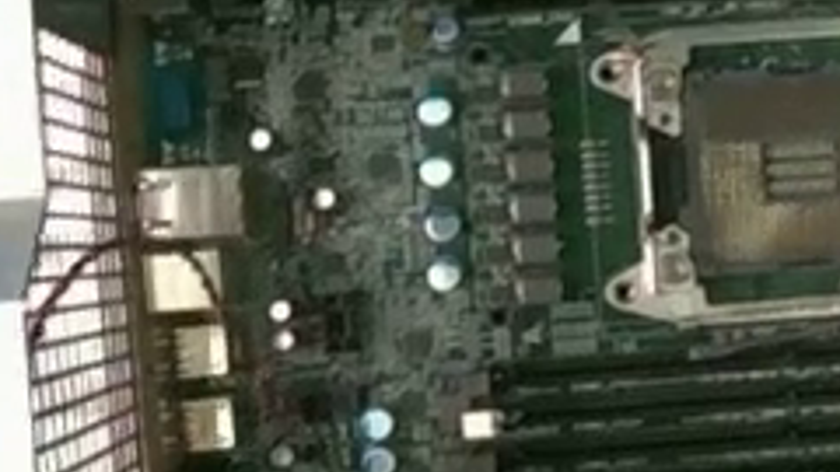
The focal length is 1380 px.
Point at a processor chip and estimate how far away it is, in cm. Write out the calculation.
Position in the image: (803, 159)
Edges: (797, 74), (804, 263)
Size in the image = sqrt((804 - 797)**2 + (263 - 74)**2) = 189 px
Real size ~ 4.7 cm
Depth = focal length * real size / size in the image = 1380 * 4.7 / 189 = 34.3 cm
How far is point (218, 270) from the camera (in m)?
0.317
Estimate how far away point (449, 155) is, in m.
0.341
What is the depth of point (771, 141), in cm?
34.4
